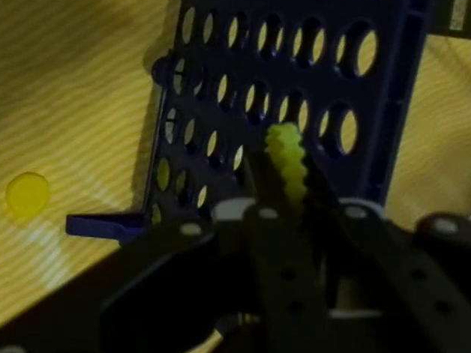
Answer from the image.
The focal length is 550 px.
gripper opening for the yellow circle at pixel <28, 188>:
3 centimetres
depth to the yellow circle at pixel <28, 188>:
41 centimetres
